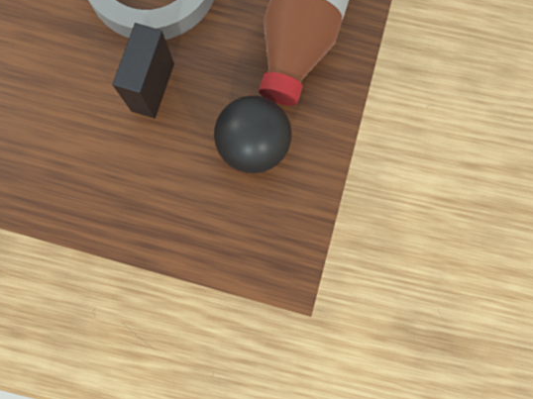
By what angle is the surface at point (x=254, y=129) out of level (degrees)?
7
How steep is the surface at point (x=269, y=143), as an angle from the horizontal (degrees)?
37
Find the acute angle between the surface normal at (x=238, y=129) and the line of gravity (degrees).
21
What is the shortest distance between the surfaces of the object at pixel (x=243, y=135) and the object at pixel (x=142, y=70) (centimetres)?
5.0
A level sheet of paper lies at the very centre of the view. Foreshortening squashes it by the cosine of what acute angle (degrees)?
8
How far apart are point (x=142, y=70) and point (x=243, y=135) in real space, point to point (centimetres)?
8.1
